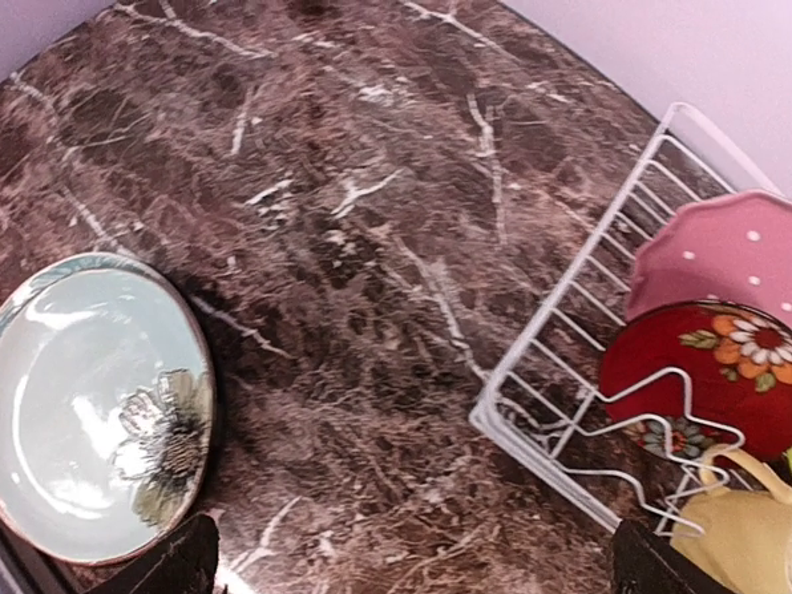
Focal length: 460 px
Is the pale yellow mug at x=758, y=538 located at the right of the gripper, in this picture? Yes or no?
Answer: yes
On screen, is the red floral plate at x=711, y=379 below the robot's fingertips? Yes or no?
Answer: no
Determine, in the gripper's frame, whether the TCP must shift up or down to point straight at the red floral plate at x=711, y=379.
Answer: down
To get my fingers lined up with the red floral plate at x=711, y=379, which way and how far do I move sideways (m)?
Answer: right: 0.194 m
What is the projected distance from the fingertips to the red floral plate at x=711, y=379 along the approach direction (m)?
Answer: about 0.149 m
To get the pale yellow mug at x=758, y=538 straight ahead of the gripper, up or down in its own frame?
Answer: down
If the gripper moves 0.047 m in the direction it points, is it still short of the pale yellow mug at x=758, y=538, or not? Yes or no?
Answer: yes
